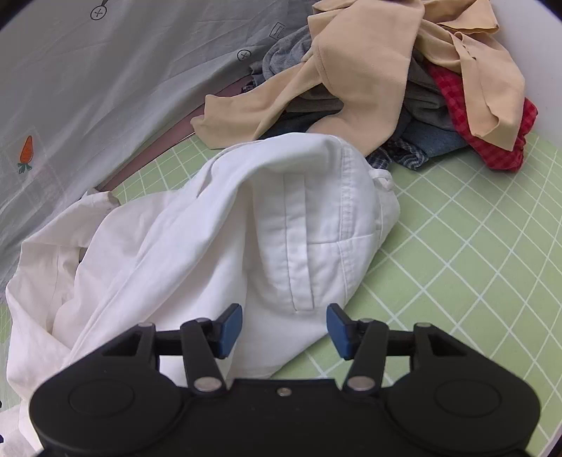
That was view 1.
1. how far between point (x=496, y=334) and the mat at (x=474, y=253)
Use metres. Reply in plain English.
Measured point to point, point (x=496, y=334) and the mat at (x=474, y=253) are 0.084 metres apart.
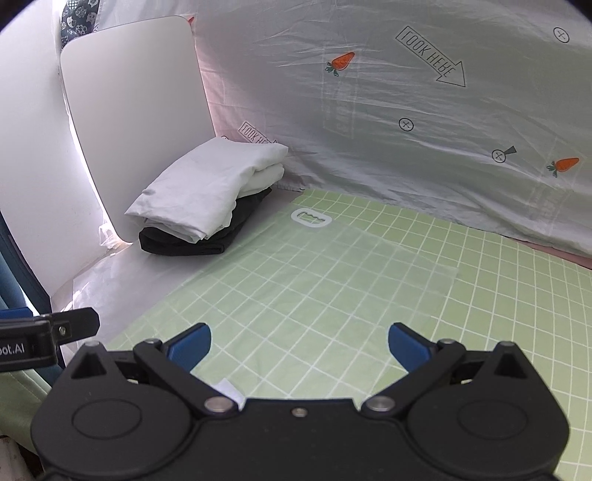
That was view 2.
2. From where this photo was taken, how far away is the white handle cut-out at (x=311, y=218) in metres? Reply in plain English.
The white handle cut-out at (x=311, y=218) sits 0.581 metres from the camera.
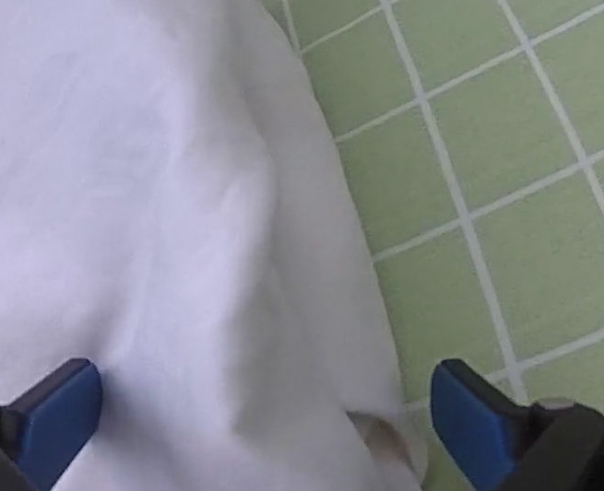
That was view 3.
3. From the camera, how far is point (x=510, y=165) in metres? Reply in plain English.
Point (x=510, y=165) lies at roughly 0.191 metres from the camera.
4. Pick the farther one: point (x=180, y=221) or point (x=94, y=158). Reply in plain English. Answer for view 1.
Of point (x=180, y=221) and point (x=94, y=158), the one farther from the camera is point (x=94, y=158).
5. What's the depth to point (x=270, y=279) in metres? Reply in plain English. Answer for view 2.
The estimated depth of point (x=270, y=279) from the camera is 0.447 metres.
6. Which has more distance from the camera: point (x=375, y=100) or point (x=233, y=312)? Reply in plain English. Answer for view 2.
Of the two, point (x=233, y=312) and point (x=375, y=100), the farther is point (x=375, y=100).
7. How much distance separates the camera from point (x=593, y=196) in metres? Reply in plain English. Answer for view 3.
The distance between the lens and point (x=593, y=196) is 0.174 metres.
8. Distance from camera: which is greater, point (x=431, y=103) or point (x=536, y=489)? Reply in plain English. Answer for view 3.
As for point (x=431, y=103) and point (x=536, y=489), the farther away is point (x=431, y=103).
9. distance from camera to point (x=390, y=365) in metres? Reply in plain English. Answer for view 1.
Point (x=390, y=365) is at a depth of 0.180 metres.
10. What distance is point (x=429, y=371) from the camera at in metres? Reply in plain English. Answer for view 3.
The scene depth at point (x=429, y=371) is 0.182 metres.
